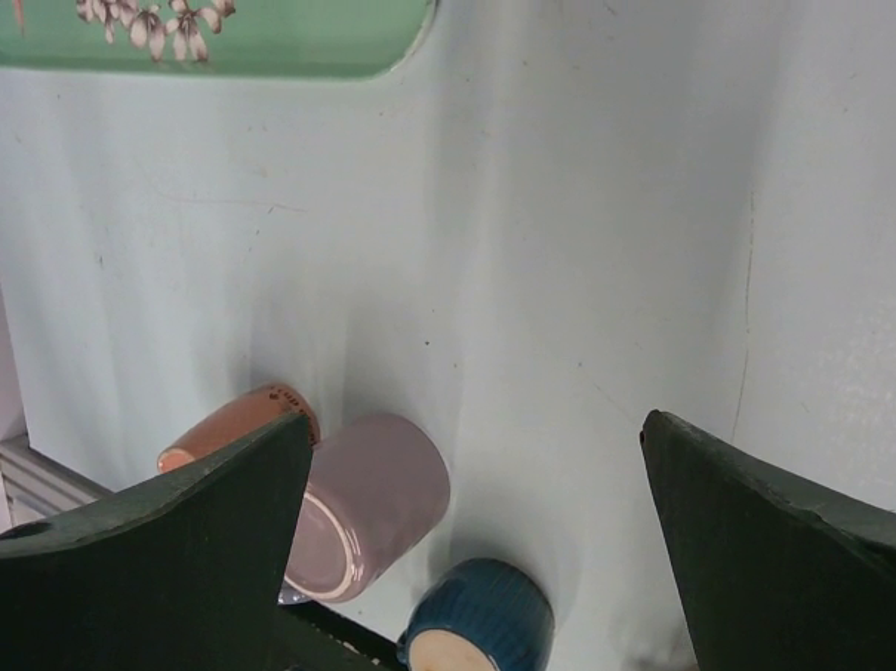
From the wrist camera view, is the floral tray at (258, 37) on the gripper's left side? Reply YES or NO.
YES
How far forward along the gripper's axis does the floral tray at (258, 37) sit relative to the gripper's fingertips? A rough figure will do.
0.28 m
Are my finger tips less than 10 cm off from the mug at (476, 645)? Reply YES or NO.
NO
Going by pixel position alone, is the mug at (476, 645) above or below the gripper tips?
below
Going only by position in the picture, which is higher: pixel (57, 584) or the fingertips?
the fingertips
